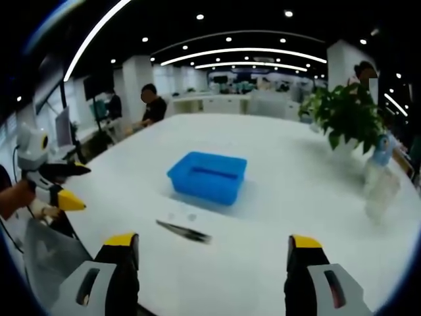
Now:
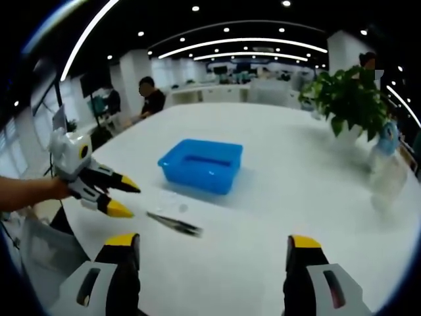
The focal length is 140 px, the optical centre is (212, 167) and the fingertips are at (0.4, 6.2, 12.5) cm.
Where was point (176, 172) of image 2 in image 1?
[184, 183]
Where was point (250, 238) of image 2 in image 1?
[254, 244]
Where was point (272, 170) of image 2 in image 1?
[273, 182]
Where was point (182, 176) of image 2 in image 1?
[190, 187]
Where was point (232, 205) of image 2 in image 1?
[237, 214]
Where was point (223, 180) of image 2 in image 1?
[229, 191]
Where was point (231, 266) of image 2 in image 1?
[237, 269]
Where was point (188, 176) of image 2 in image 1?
[197, 187]
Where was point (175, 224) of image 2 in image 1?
[185, 232]
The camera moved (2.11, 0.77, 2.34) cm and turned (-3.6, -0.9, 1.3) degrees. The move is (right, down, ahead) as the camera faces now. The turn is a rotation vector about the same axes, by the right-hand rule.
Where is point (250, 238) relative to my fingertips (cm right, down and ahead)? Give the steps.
In image 1: (254, 244)
Lens distortion: too large to triangulate
Depth ≈ 19.7 cm
Right of the camera ≈ 6.1 cm
Down from the camera ≈ 11.4 cm
From the fingertips = (right, down, depth) - fingertips = (6.1, 11.4, 19.7) - (0.4, 6.2, 12.5) = (5.7, 5.2, 7.2) cm
Between the fingers? no
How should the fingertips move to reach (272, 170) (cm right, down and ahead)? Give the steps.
In image 1: (273, 182)
Lens distortion: small
Corrected for the turn = (273, 182) rotated by (3.6, 0.9, -1.3) degrees = (276, 172)
Disparity in x = 276 - 272 = 4 px, too small to triangulate
Depth ≈ 32.4 cm
Right of the camera ≈ 14.8 cm
Down from the camera ≈ 0.8 cm
From the fingertips = (right, down, depth) - fingertips = (14.8, 0.8, 32.4) - (0.4, 6.2, 12.5) = (14.4, -5.4, 19.9) cm
Between the fingers? no
